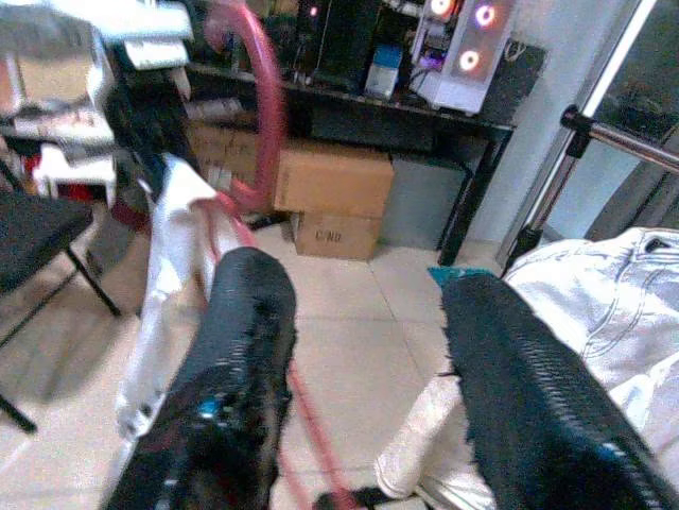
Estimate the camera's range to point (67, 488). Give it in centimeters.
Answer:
Looks like 87.9 centimeters.
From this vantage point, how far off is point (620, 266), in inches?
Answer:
Close to 18.5 inches.
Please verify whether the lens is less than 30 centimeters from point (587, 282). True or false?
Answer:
False.
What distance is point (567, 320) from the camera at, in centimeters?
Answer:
I'd estimate 50.1 centimeters.
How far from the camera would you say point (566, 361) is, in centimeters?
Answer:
6.6 centimeters or so.
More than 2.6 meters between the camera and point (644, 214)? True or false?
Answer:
False.
